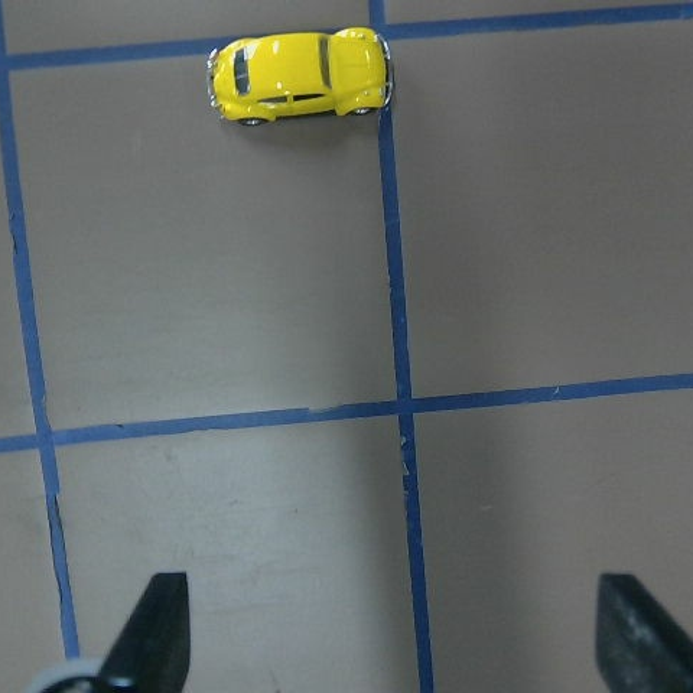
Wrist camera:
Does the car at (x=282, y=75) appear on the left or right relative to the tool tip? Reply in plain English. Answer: Confirmed: left.
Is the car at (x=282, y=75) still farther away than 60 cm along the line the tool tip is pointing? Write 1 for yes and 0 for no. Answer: 0
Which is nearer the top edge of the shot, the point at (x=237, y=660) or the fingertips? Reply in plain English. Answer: The fingertips are closer to the top edge than the point at (x=237, y=660).
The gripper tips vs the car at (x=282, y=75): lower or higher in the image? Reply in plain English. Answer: In the image, the gripper tips appear lower than the car at (x=282, y=75).
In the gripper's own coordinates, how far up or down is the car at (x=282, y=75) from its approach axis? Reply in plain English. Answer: Roughly 19.0 cm up.
